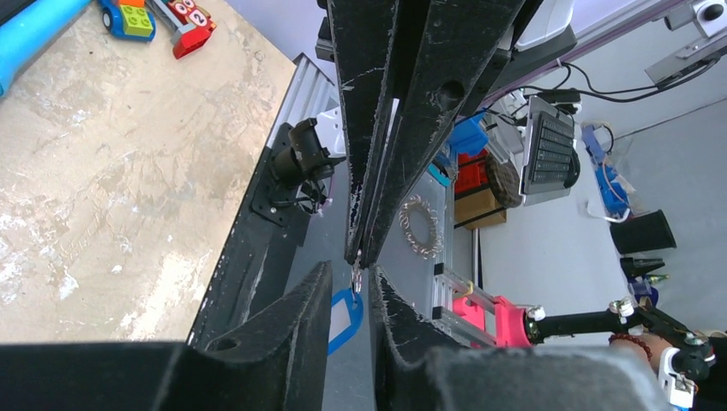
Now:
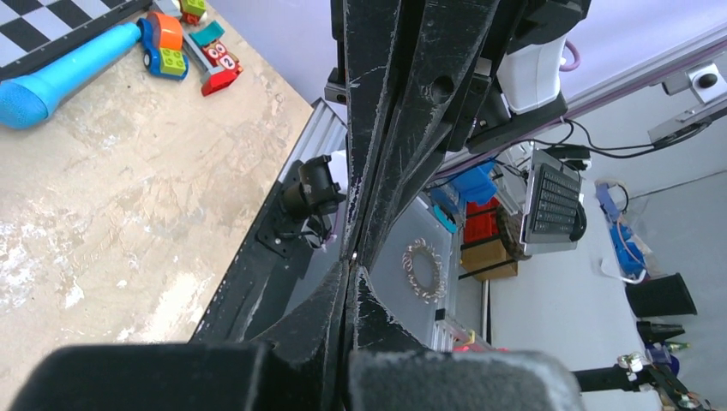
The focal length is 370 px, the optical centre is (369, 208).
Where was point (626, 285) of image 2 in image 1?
[610, 224]
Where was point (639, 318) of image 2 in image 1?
[622, 255]
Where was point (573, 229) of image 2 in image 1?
[567, 176]
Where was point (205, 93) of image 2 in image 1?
[177, 55]
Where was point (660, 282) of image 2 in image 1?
[643, 220]
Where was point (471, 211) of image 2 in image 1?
[461, 162]
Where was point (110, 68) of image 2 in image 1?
[66, 31]
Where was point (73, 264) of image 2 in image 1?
[61, 253]
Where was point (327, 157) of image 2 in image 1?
[313, 121]
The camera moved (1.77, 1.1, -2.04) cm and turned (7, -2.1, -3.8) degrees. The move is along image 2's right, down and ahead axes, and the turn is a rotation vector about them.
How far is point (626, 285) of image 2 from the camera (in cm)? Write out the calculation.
Same point in image 1: (610, 224)
Lens distortion: small
Without the rotation = (610, 224) rotated by (-7, 2.1, 3.8) degrees = (631, 288)
Shift in x = 631 - 626 = 5 px, too small to triangulate
Estimated depth ~ 240.4 cm
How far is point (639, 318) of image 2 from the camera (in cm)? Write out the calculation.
Same point in image 1: (622, 255)
Lens distortion: small
Without the rotation = (622, 255) rotated by (-7, 2.1, 3.8) degrees = (644, 322)
Shift in x = 644 - 639 = 5 px, too small to triangulate
Estimated depth ~ 229.9 cm
